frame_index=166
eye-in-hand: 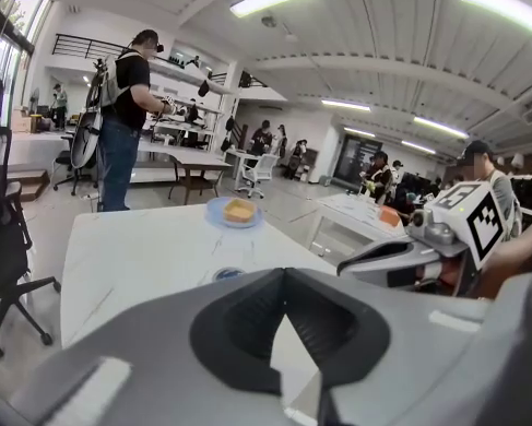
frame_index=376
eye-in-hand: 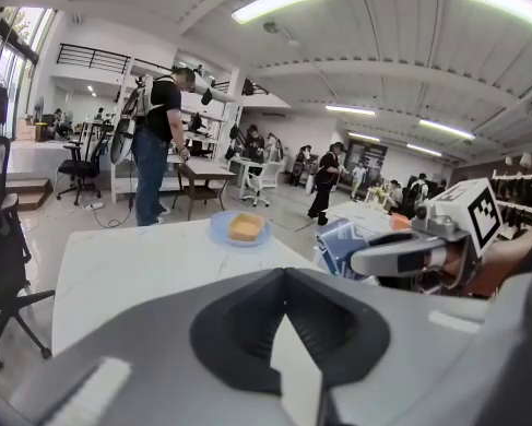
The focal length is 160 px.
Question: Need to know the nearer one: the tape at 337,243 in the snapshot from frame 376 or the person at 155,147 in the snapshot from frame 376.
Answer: the tape

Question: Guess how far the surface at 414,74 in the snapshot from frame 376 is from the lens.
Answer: 127.1 cm

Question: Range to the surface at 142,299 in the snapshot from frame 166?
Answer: 28.5 cm

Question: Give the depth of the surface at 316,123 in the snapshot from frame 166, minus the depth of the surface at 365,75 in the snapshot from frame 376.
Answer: 267.4 cm

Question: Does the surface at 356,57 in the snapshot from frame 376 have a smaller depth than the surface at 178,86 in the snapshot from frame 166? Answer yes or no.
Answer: yes

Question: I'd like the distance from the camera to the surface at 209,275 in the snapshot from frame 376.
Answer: 43.1 cm

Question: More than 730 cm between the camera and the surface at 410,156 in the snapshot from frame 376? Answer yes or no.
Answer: no

